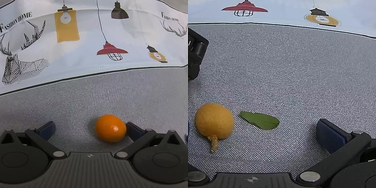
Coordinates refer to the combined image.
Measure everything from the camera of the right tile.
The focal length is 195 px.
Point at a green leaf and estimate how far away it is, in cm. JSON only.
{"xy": [259, 120], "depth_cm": 15.2}
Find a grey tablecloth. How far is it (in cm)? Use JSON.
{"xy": [307, 69], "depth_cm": 20.6}
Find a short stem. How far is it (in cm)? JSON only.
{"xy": [214, 145], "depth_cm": 12.9}
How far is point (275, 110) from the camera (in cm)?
16.1
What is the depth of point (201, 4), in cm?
34.7
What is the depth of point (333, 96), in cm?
17.3
